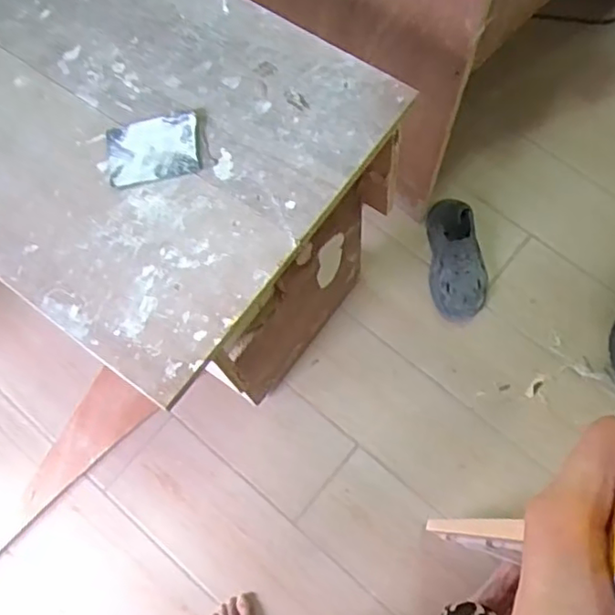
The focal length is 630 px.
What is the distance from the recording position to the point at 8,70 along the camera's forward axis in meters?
0.86

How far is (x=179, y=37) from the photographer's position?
2.763 ft

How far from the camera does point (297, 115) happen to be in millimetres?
773

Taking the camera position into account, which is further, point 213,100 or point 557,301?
point 557,301

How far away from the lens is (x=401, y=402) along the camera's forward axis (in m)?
1.30

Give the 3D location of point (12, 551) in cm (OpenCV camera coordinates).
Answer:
(-56.2, 46.5, 120.7)

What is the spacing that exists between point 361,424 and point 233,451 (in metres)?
0.27

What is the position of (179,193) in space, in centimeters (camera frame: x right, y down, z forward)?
(-15.2, -13.5, 75.3)

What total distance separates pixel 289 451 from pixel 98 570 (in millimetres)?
426

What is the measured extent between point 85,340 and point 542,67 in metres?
1.37

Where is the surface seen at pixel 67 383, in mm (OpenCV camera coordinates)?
(-535, 170, 1415)

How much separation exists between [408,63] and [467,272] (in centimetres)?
45.8

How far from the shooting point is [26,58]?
34.33 inches

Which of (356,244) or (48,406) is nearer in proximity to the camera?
(356,244)

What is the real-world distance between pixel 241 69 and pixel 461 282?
687 millimetres

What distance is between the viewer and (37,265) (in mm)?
741

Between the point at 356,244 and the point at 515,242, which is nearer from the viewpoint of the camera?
the point at 356,244

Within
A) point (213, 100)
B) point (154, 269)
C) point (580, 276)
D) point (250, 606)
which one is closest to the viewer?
point (154, 269)

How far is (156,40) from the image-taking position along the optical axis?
0.85 m

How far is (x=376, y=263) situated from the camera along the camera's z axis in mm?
1393

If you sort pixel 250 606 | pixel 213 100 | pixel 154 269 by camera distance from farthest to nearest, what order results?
pixel 250 606, pixel 213 100, pixel 154 269

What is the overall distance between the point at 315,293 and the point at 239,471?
1.340 feet

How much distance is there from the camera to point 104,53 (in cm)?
85.5
